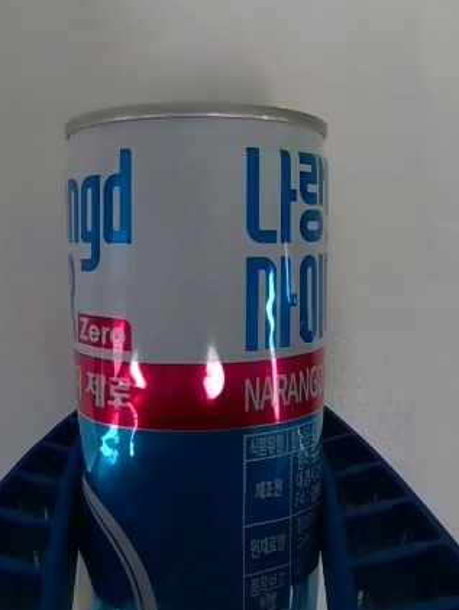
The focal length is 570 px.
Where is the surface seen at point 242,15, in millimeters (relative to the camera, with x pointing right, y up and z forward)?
(4, 76, 143)

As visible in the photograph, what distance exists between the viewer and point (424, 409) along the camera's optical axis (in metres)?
0.154

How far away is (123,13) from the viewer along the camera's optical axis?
13.8 centimetres

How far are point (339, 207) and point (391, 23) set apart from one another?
53mm

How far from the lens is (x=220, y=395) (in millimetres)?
101

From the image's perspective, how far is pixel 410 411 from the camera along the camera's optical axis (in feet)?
0.502

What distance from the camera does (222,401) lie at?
0.101 meters

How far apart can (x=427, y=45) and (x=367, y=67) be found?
1.9 centimetres

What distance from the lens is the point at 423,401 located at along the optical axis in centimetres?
15.3

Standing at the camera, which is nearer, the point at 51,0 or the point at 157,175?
the point at 157,175

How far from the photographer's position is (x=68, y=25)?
137 mm

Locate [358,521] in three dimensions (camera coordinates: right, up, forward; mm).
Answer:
(23, -39, 108)

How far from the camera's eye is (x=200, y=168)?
95 mm

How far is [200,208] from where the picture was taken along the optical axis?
9.6 cm

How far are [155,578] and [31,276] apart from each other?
74 mm

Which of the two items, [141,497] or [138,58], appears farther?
[138,58]

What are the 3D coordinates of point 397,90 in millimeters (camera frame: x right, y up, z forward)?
(45, 57, 148)

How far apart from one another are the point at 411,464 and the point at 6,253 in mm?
117

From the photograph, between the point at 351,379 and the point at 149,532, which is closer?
the point at 149,532

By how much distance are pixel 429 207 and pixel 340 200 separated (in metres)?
0.024

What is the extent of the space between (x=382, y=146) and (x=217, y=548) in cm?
10.4
